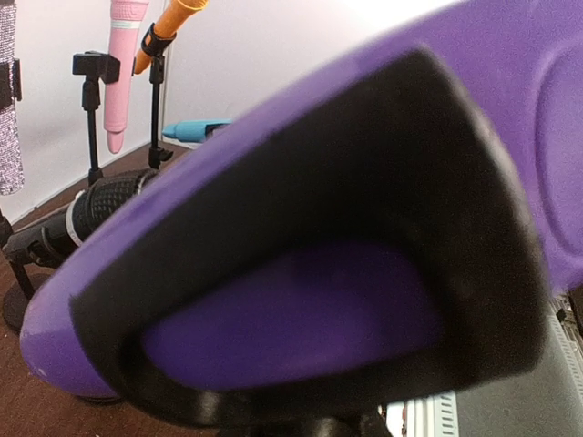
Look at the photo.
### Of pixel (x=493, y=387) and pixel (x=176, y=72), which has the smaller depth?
pixel (x=493, y=387)

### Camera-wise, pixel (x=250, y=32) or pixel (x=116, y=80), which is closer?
pixel (x=116, y=80)

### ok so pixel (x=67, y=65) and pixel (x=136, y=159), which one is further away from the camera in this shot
pixel (x=136, y=159)

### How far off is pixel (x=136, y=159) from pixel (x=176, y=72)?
about 30.4 centimeters

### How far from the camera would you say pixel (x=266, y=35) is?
about 70.4 centimeters

